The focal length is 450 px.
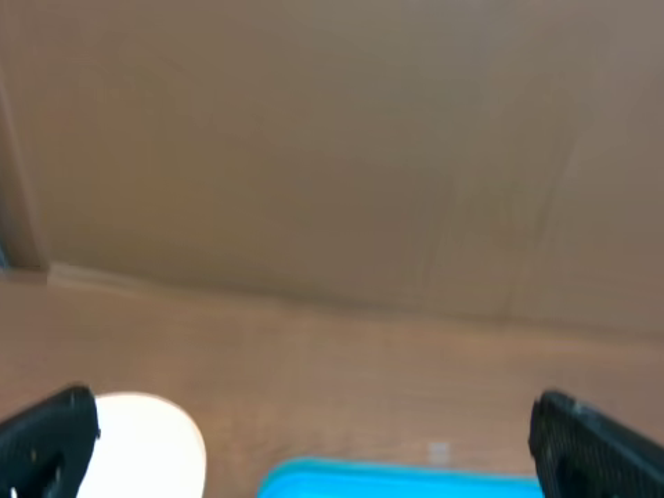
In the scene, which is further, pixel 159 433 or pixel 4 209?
pixel 4 209

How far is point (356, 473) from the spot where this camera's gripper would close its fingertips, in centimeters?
41.8

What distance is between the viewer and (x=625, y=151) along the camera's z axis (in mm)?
598

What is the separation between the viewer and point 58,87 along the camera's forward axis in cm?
56.6

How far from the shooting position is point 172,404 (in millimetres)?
513

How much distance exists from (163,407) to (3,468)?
1.482ft

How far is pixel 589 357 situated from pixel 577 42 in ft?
1.47

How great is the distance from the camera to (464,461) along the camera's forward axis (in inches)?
19.37

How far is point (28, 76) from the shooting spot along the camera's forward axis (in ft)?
1.84

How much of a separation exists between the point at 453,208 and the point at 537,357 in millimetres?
259

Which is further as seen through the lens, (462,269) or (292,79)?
(462,269)

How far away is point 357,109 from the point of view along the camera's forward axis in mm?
573

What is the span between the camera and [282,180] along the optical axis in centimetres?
62.1

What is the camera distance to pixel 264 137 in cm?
59.2

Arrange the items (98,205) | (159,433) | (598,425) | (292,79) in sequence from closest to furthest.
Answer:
(598,425) < (159,433) < (292,79) < (98,205)

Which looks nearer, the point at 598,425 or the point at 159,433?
the point at 598,425

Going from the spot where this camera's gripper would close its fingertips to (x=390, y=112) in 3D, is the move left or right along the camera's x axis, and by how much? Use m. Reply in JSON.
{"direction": "right", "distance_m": 0.079}

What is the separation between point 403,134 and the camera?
23.13 inches

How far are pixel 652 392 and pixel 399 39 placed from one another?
23.06 inches

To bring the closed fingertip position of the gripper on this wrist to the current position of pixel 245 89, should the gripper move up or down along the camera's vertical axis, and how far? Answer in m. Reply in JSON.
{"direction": "up", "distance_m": 0.236}

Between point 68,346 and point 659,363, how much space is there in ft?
2.81

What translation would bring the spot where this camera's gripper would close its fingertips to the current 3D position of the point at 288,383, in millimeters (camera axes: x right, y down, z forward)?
(-51, 136, 470)

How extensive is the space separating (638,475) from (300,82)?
0.55 m

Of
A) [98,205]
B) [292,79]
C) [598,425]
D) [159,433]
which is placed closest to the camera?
[598,425]

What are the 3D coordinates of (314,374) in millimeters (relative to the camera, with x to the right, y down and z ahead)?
(-23, 164, 587)

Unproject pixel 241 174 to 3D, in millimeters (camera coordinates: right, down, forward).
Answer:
(-126, -102, 617)

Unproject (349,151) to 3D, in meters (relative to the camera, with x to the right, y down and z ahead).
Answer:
(0.022, -0.129, 0.599)
